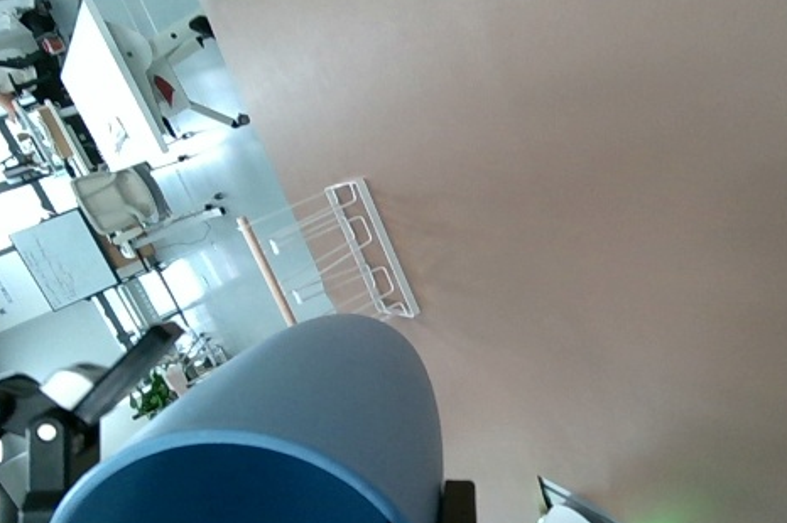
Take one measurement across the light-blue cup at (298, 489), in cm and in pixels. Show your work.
True span ≈ 6.7 cm
Edges: (87, 473), (438, 501)
Span in the image = √((438 - 87)² + (501 - 473)²) = 352 px
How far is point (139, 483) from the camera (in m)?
0.155
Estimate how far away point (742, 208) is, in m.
0.479
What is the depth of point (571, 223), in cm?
64.3
